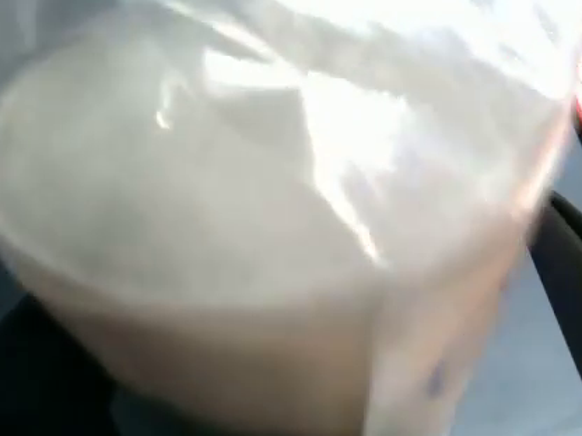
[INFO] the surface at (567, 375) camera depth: 0.213 meters
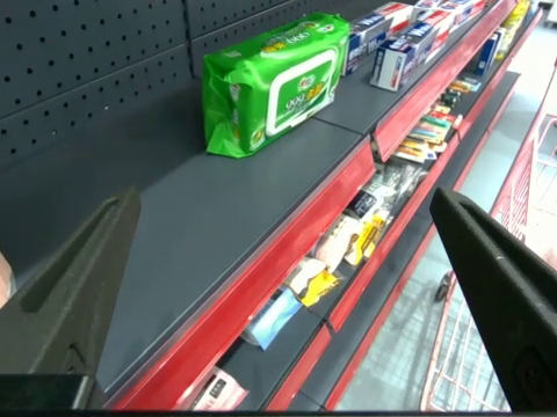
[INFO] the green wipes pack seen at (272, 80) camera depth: 0.387 meters
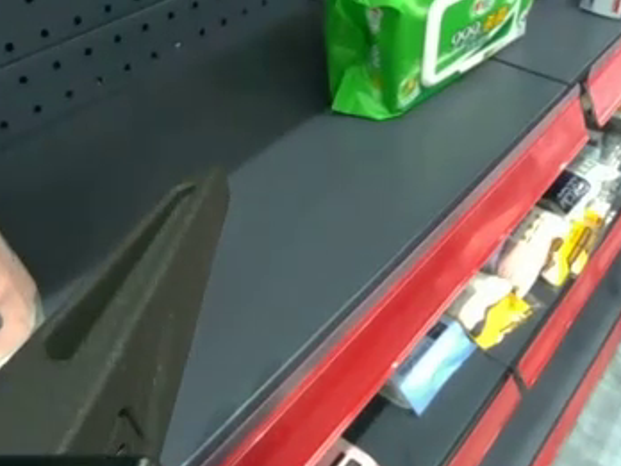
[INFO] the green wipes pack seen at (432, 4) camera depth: 0.378 meters
